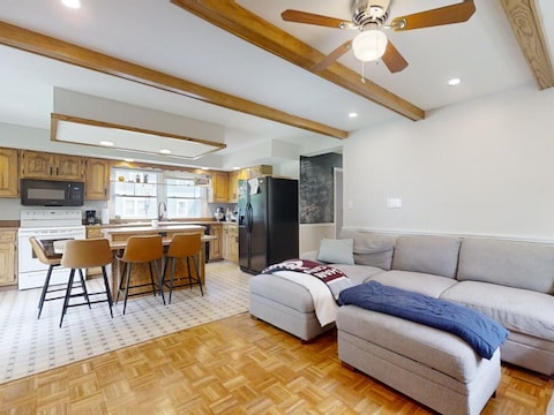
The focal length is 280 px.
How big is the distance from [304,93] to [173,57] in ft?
4.13

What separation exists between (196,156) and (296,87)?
2692mm

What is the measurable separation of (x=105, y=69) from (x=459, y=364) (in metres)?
3.15

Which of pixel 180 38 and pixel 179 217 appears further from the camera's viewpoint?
pixel 179 217

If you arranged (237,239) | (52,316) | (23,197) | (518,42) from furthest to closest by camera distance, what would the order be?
(237,239) → (23,197) → (52,316) → (518,42)

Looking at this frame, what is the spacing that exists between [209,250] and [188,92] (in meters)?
4.27

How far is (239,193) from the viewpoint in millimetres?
5605

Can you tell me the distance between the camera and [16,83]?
2.91 meters

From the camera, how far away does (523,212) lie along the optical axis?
2.58 metres

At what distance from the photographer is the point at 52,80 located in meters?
2.77

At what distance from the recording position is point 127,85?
9.38ft

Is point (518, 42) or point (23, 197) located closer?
point (518, 42)

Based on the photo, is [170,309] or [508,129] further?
[170,309]

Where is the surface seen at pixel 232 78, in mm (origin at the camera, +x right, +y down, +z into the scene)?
(-390, -1178, 2600)

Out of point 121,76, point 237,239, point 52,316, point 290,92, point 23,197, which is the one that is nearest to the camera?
point 121,76

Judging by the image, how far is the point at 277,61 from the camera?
2.27 meters

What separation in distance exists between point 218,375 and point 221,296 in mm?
1822

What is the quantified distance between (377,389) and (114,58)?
3156mm

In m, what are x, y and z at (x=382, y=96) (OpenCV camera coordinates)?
(1.08, -1.13, 2.74)

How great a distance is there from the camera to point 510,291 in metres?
2.20

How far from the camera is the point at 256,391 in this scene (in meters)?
1.93

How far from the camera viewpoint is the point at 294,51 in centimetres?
197

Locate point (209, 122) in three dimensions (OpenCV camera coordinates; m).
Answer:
(-0.91, -1.18, 3.98)
